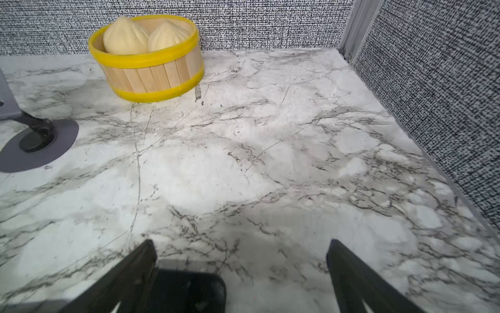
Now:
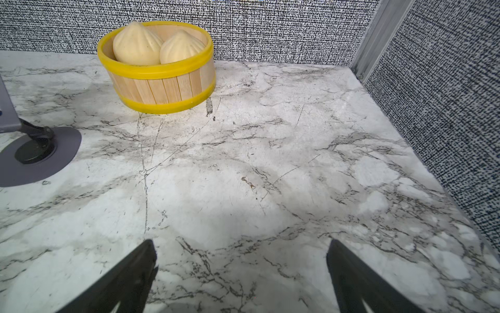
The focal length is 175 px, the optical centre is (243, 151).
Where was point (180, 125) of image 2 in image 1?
[170, 111]
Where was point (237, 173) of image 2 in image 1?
[223, 149]
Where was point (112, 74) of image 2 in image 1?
[103, 67]
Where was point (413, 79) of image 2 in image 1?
[397, 53]
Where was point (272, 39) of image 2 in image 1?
[258, 26]
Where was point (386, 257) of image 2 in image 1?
[362, 213]
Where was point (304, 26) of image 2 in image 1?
[289, 11]
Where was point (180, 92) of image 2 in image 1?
[168, 79]
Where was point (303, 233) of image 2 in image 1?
[284, 197]
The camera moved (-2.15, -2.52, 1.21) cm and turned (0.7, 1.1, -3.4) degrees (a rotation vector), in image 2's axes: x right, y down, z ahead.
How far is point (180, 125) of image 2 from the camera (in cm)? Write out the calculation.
In image 1: (170, 111)
Lens distortion: small
Without the rotation = (170, 111) rotated by (-0.7, -1.1, 3.4) degrees = (169, 109)
Parallax in y = 109 - 125 = -16 px
Pixels from centre = 109 - 151 = -42 px
Depth = (focal length · move down - pixels from centre · move ahead) / parallax = (175 · (-2.52) - (-42) · 1.21) / (-16) = (-441 - (-50.82)) / (-16) = -390.18 / (-16) = 24.4 cm
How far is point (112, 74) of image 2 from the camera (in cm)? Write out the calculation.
In image 1: (103, 67)
Lens distortion: small, but non-square pixels can throw off triangulation
Depth by eye ≈ 23.6 cm
